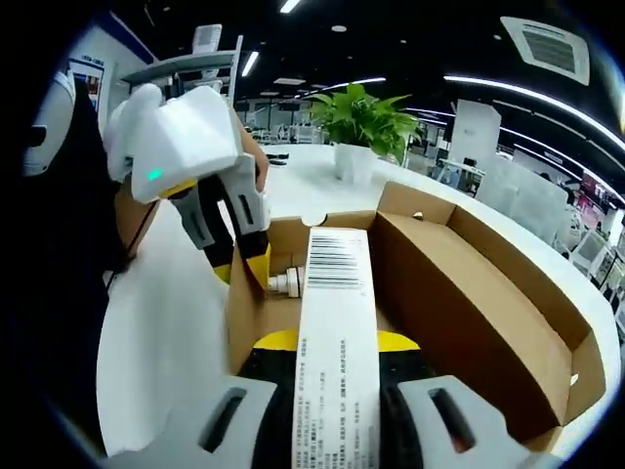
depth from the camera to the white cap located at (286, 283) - 8.7 inches
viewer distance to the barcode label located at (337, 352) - 2.5 inches
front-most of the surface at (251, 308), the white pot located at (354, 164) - the surface at (251, 308)
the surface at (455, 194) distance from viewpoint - 29.4 inches
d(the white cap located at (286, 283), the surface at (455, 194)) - 32.6 inches
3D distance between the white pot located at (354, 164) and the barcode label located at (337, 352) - 25.0 inches
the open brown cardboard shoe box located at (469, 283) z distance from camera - 5.7 inches
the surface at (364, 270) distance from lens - 3.4 inches
